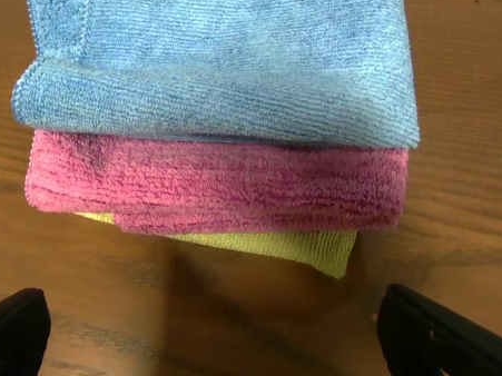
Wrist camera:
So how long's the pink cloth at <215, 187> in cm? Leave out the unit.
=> 15.2
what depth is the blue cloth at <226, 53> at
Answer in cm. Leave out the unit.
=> 14.3
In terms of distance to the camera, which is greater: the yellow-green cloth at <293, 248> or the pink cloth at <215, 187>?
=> yellow-green cloth
